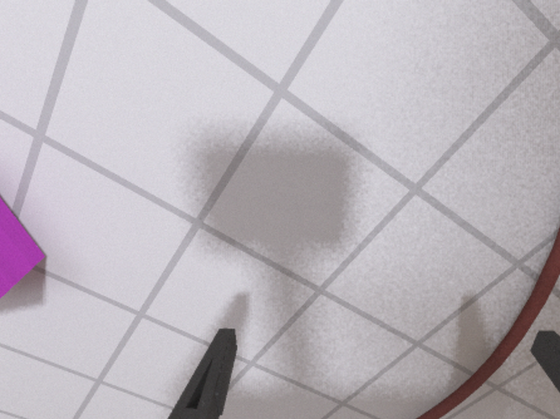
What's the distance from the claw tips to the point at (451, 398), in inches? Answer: roughly 4.6 inches
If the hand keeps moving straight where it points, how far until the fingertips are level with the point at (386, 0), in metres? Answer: roughly 0.043 metres
